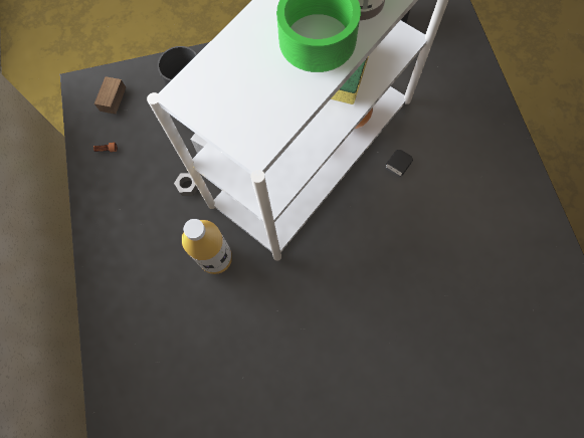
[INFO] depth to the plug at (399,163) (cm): 91.3
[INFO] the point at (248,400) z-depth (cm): 80.0
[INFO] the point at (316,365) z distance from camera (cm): 81.4
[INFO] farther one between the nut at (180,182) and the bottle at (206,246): nut
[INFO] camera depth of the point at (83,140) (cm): 96.2
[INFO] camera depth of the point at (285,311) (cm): 84.3
